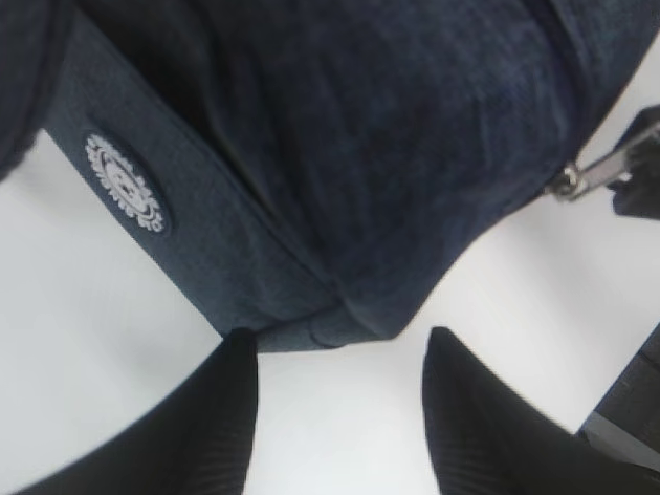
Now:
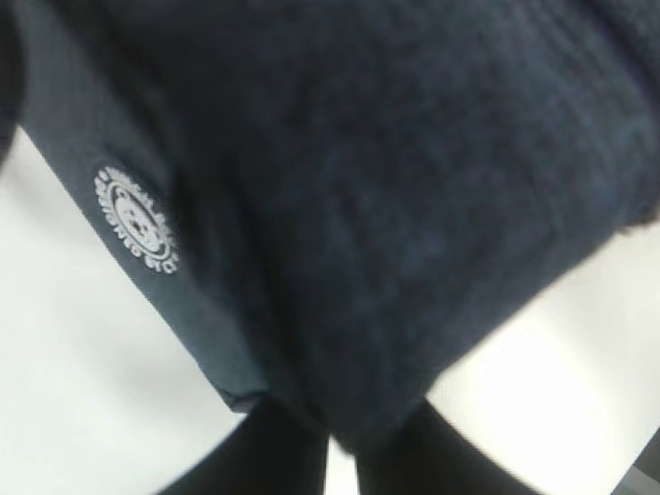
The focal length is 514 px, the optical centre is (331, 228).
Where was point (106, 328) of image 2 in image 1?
[103, 293]
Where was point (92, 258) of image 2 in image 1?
[87, 228]
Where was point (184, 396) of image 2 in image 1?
[178, 354]
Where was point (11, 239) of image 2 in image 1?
[10, 211]
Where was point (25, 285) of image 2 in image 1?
[25, 254]
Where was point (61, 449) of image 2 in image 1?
[65, 403]
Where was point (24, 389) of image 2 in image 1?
[28, 349]
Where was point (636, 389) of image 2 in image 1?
[599, 343]
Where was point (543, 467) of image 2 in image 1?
hidden
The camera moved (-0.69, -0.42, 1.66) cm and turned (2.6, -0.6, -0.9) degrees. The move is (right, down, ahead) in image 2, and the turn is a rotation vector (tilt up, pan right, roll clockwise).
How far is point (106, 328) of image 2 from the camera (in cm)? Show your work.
In image 1: (103, 293)
Lens distortion: small
With the camera's turn undone = (103, 293) rotated by (-2.6, 0.6, 0.9) degrees = (107, 313)
Parallax in y = 313 − 328 = -15 px
Pixels from centre = 313 − 228 = 85 px
Depth = (focal length × move down − pixels from centre × move ahead) / parallax = (514 × (-0.42) − 85 × 1.66) / (-15) = (-215.88 − 141.1) / (-15) = -356.98 / (-15) = 23.8 cm
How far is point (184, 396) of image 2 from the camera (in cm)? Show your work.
In image 1: (178, 354)
Lens distortion: small
With the camera's turn undone = (178, 354) rotated by (-2.6, 0.6, 0.9) degrees = (180, 376)
Parallax in y = 376 − 396 = -20 px
Pixels from centre = 376 − 228 = 148 px
Depth = (focal length × move down − pixels from centre × move ahead) / parallax = (514 × (-0.42) − 148 × 1.66) / (-20) = (-215.88 − 245.68) / (-20) = -461.56 / (-20) = 23.1 cm
